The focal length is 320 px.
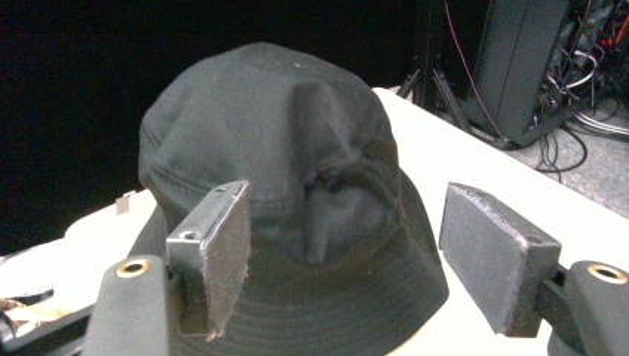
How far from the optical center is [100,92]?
981mm

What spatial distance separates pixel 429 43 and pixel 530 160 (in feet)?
2.207

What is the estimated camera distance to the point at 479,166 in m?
0.441

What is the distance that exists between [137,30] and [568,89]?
1.648 metres

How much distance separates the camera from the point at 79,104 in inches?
38.21

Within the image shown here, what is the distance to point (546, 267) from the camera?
2.59 inches

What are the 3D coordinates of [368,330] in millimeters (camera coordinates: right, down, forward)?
(39, 108, 227)

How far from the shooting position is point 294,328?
0.221 meters

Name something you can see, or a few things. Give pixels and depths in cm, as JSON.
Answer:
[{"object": "small pale tag", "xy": [122, 202], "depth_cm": 51.0}]

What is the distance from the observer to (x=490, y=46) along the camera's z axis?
1226mm

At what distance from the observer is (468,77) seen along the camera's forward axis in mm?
1368

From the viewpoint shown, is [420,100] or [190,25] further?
[420,100]

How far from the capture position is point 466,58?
1.329 metres

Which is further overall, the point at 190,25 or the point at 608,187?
the point at 608,187

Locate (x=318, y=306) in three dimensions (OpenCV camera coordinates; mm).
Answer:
(3, 87, 219)

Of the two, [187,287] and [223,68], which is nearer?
[187,287]

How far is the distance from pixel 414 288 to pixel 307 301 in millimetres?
82

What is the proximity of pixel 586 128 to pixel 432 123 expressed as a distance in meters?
1.440
